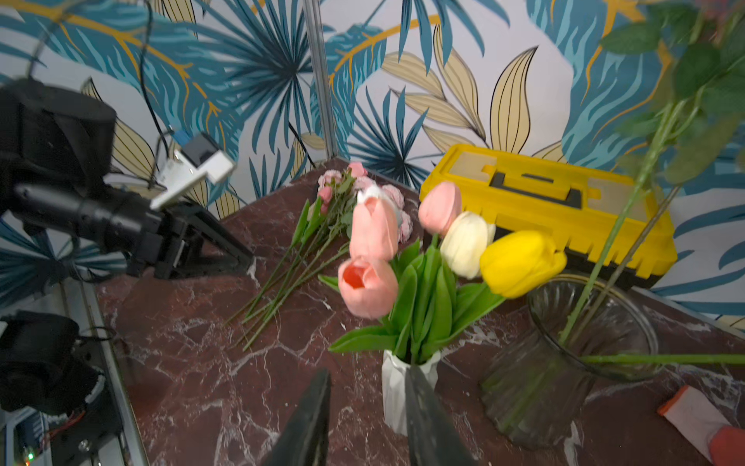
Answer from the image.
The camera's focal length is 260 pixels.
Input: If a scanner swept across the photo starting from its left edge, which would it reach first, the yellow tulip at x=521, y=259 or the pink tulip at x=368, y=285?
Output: the pink tulip
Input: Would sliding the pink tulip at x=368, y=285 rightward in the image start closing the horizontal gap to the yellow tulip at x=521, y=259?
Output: yes
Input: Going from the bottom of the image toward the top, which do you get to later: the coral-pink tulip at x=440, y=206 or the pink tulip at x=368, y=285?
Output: the coral-pink tulip
